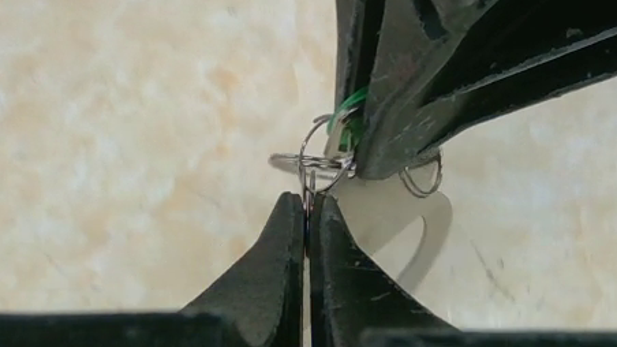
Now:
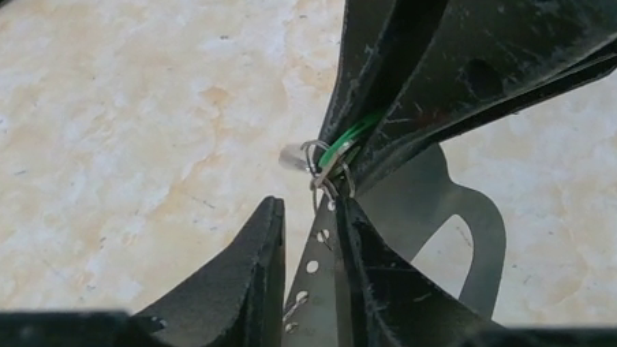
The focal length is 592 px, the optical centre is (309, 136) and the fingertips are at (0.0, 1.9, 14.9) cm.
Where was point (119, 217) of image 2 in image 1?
[123, 212]
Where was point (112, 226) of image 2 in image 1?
[116, 220]
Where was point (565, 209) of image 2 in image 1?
[583, 230]
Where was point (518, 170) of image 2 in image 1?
[536, 182]
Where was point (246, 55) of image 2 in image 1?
[254, 33]
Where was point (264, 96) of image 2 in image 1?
[273, 82]
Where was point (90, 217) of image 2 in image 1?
[94, 210]
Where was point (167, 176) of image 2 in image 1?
[172, 169]
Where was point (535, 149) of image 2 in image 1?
[556, 160]
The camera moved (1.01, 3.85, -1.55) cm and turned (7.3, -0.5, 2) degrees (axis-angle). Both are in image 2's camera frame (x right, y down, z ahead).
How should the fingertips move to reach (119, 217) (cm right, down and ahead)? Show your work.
Match in image 1: (123, 212)
Lens distortion: small
With the camera's turn undone = (123, 212) rotated by (-7.3, 0.5, -2) degrees = (128, 297)
Shift in y = 297 - 217 = 80 px
Pixels from centre = 297 - 136 = 161 px
Depth = (focal length * move down - pixels from centre * move ahead) / shift = (592 * 3.85 - 161 * (-1.55)) / 80 = (2279.2 - (-249.55)) / 80 = 2528.75 / 80 = 31.6 cm
Right of the camera = (x - centre x) * depth / focal length = (119 - 309) * 31.6 / 592 = -10.1 cm
Down from the camera = (y - centre y) * depth / focal length = (217 - 136) * 31.6 / 592 = 4.3 cm
From the fingertips = (right, down, depth) - fingertips = (-10.1, 4.3, 31.6) - (0.0, 1.9, 14.9) = (-10.1, 2.4, 16.7) cm
Would closing now pinch that exact spot? no
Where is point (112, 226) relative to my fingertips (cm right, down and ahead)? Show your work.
Match in image 1: (116, 220)
Lens distortion: small
With the camera's turn undone = (116, 220) rotated by (-7.3, 0.5, -2) degrees = (121, 305)
Shift in y = 305 - 226 = 79 px
Pixels from centre = 305 - 136 = 169 px
Depth = (focal length * move down - pixels from centre * move ahead) / shift = (592 * 3.85 - 169 * (-1.55)) / 79 = (2279.2 - (-261.95)) / 79 = 2541.15 / 79 = 32.2 cm
Right of the camera = (x - centre x) * depth / focal length = (112 - 309) * 32.2 / 592 = -10.7 cm
Down from the camera = (y - centre y) * depth / focal length = (226 - 136) * 32.2 / 592 = 4.9 cm
From the fingertips = (right, down, depth) - fingertips = (-10.7, 4.9, 32.2) - (0.0, 1.9, 14.9) = (-10.7, 3.0, 17.3) cm
Would closing now pinch that exact spot? no
